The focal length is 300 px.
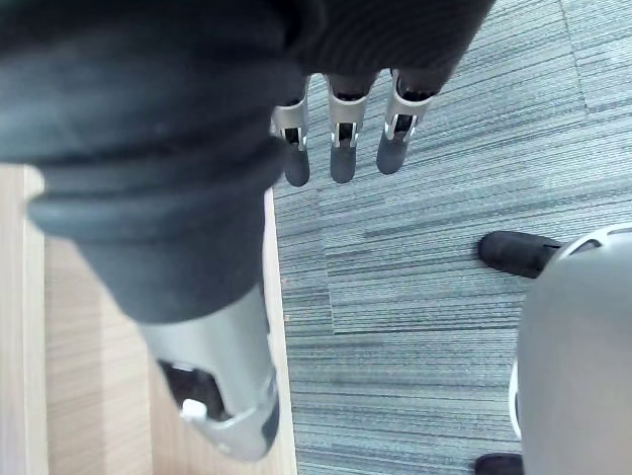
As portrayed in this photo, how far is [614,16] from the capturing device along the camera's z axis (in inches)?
19.14

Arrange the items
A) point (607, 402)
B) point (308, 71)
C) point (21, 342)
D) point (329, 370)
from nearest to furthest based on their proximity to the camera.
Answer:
point (308, 71), point (607, 402), point (21, 342), point (329, 370)

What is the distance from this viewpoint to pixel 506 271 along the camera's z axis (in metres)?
0.517

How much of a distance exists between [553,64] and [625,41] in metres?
0.101

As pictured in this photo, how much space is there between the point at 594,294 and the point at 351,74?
19.2 centimetres

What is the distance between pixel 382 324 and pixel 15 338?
1.722 ft

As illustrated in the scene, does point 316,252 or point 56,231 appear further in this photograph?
point 316,252

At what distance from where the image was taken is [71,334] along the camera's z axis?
22.98 inches

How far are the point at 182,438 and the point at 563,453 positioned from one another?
2.422 feet

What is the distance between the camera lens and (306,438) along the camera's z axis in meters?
0.629

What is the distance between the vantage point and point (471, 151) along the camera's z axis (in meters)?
0.555

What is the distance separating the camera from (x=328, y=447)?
60.9cm

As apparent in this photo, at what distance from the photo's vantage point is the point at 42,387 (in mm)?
275

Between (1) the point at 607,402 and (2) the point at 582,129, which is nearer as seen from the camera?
(1) the point at 607,402

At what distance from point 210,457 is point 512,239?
0.715m

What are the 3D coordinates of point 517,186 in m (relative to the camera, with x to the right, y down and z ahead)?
(0.334, -0.084, 0.522)

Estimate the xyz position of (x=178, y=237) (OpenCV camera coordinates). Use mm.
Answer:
(-20, 0, 44)

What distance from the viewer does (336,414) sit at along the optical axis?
0.609 m

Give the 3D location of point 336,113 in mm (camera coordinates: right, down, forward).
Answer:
(10, -62, 156)

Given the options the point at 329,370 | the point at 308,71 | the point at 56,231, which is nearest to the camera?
the point at 56,231

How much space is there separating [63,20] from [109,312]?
2.556ft

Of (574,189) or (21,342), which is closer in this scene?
(21,342)

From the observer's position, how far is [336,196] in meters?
0.655
